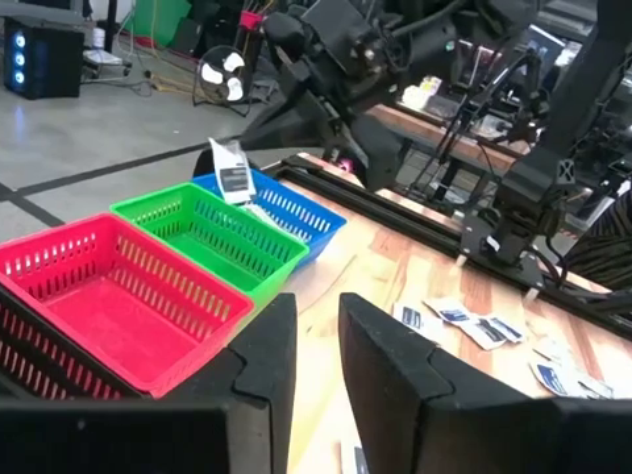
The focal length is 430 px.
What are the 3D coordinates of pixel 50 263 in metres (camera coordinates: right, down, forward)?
(-0.197, 0.020, 0.300)

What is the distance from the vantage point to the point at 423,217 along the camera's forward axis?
732 mm

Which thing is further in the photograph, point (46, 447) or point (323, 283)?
point (323, 283)

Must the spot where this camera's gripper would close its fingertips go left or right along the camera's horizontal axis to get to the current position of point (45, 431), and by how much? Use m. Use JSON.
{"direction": "left", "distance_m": 0.023}

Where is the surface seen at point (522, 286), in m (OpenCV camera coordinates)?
(0.300, 0.073, 0.649)

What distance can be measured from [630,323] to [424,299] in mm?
331

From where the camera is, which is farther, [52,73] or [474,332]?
[52,73]

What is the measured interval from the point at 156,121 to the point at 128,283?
133.92 inches

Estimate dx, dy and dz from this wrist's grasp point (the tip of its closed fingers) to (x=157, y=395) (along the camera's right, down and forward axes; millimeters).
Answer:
(-85, 64, 108)

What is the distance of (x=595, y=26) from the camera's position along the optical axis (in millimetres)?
536

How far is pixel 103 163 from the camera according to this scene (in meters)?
2.444

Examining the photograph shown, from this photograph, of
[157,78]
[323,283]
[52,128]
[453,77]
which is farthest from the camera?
[157,78]

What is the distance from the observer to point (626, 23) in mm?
507

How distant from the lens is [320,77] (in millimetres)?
360

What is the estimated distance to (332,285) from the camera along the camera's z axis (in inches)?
18.96

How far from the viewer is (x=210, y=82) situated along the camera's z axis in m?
4.274

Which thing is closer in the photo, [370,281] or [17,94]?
[370,281]

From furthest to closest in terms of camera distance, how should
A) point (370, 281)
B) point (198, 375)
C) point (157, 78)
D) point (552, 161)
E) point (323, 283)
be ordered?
point (157, 78) > point (552, 161) > point (370, 281) > point (323, 283) > point (198, 375)

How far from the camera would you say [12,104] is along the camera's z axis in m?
2.756

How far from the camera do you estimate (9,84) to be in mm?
2913

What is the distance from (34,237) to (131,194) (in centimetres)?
214.2

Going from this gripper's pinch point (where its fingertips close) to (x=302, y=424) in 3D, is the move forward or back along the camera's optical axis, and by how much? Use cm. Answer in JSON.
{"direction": "forward", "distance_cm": 19.2}

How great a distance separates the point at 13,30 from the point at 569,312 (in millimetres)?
3582

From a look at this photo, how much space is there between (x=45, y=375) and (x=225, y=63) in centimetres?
449.0

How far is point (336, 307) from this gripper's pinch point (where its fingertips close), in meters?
0.340

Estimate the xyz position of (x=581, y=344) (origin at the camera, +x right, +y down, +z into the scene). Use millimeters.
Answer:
(333, 136, 562)

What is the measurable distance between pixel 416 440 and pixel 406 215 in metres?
0.682
